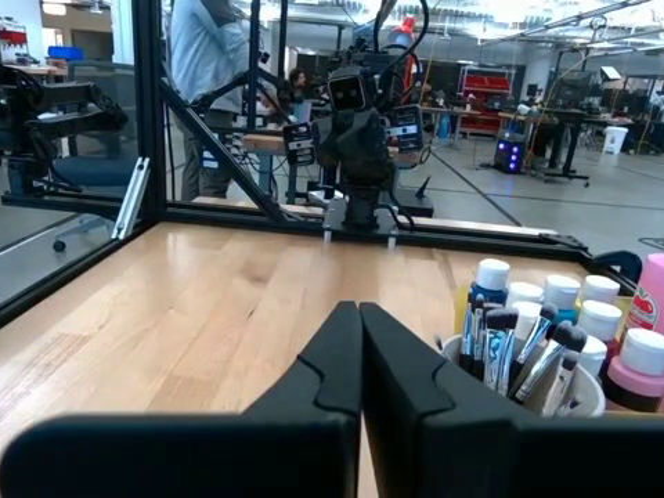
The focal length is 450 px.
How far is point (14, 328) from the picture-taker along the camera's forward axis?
43.3 centimetres

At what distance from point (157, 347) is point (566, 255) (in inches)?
25.66

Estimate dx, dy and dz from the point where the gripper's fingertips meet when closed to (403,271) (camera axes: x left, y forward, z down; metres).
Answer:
(-0.095, 0.544, 0.015)

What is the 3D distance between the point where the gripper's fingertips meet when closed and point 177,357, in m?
0.347

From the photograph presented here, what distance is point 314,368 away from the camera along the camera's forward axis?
0.071m

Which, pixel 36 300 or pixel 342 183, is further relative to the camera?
pixel 342 183

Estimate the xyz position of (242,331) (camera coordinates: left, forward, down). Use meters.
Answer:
(0.093, 0.465, 0.085)

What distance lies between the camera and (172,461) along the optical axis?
3.4 cm

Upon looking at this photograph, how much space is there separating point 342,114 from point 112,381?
40.5 cm

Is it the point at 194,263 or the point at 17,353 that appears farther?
the point at 194,263

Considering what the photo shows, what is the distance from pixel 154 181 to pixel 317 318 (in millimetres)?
424

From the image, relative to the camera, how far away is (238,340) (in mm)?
448

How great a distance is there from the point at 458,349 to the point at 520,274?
1.500ft

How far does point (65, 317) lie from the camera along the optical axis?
459 mm

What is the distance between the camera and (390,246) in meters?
0.744

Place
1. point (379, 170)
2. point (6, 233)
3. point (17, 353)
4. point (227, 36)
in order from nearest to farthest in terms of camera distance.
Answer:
point (17, 353)
point (379, 170)
point (227, 36)
point (6, 233)

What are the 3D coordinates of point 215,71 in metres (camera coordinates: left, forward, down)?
(0.530, 2.005, -0.803)

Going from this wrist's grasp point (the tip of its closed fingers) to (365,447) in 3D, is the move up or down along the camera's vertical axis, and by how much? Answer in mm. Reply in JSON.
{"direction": "down", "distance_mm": 126}

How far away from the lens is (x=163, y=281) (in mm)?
559

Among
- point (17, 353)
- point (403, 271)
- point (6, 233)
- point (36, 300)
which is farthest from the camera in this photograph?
point (6, 233)

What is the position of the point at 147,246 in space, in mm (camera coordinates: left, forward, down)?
(277, 665, -3)

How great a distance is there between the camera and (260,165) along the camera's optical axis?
204.1 cm

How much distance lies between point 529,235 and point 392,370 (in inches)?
32.14

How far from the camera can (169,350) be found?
42.2 cm

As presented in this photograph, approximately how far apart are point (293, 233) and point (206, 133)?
0.217m

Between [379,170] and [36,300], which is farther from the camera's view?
[379,170]

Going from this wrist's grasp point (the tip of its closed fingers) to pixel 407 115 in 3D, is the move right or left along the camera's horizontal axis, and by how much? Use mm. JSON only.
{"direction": "right", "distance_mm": 87}
